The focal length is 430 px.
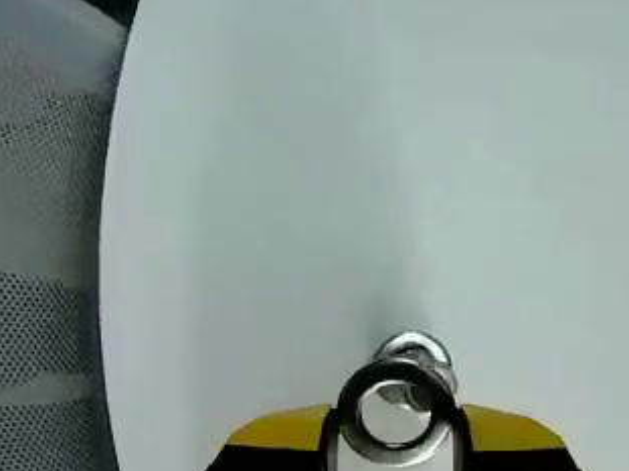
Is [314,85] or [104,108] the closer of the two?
[314,85]

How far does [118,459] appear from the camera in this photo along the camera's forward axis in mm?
204

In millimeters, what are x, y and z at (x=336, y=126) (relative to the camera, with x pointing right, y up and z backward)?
(11, 60, -228)

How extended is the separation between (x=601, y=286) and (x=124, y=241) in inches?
10.58

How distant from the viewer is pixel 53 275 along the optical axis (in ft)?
0.743

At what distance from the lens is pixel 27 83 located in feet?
0.660

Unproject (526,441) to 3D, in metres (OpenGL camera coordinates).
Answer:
(0.045, -0.046, -0.077)

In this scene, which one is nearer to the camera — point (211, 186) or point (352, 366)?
point (352, 366)

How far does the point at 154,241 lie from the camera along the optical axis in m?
0.224

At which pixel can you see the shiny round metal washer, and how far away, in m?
(393,407), 0.196 m

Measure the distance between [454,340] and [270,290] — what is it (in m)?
0.095

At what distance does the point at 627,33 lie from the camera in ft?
0.743

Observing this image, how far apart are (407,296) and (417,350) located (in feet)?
0.103

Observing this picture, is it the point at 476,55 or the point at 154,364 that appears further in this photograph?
the point at 476,55

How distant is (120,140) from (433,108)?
188mm

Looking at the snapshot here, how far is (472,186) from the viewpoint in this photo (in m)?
0.214

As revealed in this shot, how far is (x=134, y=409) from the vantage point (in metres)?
0.206

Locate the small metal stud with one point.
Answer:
(413,352)

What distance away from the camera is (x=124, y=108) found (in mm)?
244
